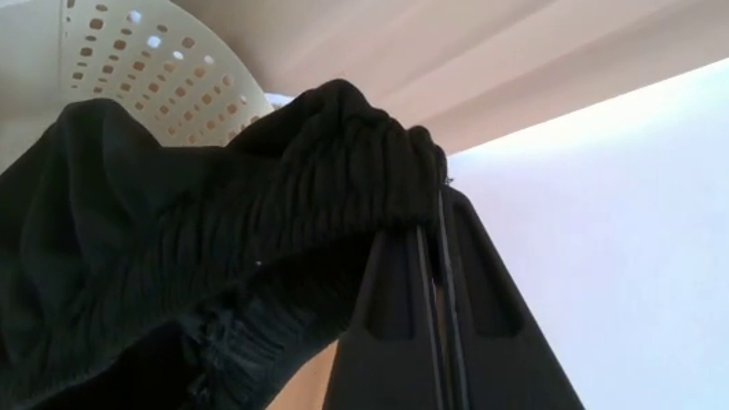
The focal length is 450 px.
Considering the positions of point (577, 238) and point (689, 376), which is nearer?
point (689, 376)

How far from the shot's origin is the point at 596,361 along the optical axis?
613 mm

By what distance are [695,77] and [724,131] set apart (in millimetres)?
120

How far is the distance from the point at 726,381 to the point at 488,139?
63.6 cm

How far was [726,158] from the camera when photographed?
593 mm

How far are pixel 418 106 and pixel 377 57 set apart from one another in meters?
0.154

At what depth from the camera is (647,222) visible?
2.106 feet

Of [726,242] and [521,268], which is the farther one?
[521,268]

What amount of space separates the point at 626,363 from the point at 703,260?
0.174 meters

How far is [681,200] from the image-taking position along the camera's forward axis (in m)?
0.617

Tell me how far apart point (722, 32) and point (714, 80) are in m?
0.071

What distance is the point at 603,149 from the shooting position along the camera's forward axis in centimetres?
75.6

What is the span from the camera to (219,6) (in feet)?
2.872

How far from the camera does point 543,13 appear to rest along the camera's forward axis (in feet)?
2.303

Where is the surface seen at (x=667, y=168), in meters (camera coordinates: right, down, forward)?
(0.469, -0.057, 0.653)

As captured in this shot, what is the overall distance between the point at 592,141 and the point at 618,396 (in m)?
0.437

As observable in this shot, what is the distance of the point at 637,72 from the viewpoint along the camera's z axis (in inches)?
28.59

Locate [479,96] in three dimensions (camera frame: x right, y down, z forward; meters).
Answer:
(0.243, -0.226, 0.924)

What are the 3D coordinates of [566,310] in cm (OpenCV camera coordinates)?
(32.2, 16.8, 68.1)

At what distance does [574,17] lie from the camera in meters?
0.691

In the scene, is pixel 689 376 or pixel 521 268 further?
pixel 521 268
